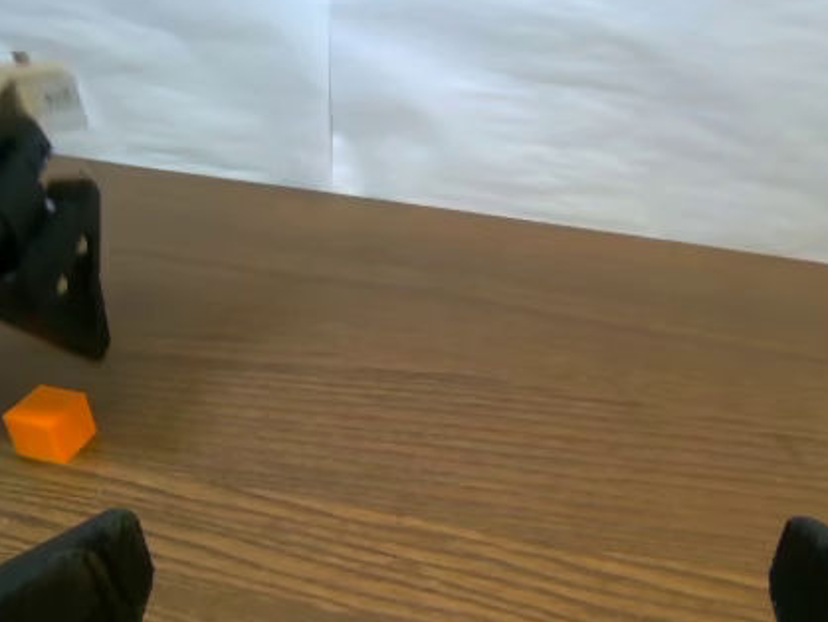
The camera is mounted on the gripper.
<question>The orange cube at pixel column 52, row 430 less wide than 0.08 m?
A: Yes
B: No</question>
<answer>A</answer>
